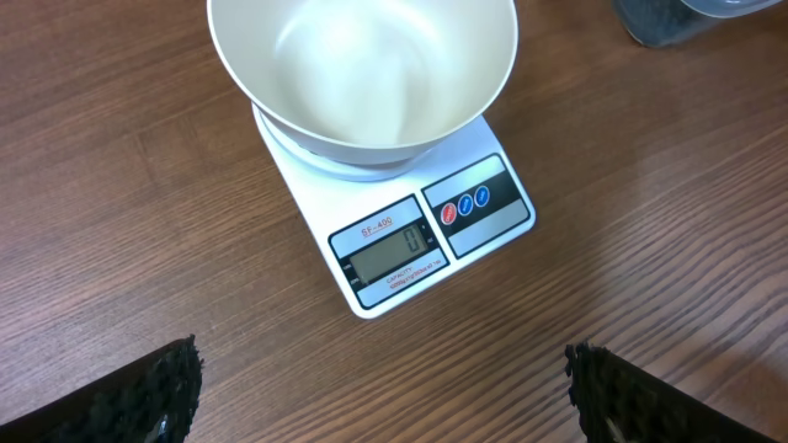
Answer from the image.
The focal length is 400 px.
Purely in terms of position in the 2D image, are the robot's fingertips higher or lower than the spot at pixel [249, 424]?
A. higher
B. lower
A. higher
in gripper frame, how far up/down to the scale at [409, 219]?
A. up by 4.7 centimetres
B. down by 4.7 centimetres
B. down by 4.7 centimetres
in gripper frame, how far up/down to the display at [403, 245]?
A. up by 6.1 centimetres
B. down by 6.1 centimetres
B. down by 6.1 centimetres
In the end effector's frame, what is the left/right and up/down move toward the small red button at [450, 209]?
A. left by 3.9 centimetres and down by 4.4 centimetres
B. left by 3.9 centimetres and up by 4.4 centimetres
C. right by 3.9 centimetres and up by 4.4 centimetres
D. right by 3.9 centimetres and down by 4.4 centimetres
D. right by 3.9 centimetres and down by 4.4 centimetres
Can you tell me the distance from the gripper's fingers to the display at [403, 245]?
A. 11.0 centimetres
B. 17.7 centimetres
B. 17.7 centimetres
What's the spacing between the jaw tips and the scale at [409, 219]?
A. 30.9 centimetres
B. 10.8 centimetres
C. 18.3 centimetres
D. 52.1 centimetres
C. 18.3 centimetres
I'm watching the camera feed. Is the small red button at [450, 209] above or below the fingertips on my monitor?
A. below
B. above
B. above
